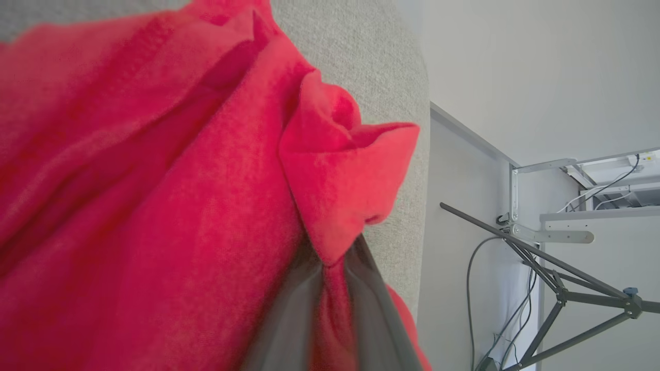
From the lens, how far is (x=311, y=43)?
0.532ft

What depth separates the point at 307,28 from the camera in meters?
0.163

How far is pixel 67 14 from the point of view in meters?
0.096
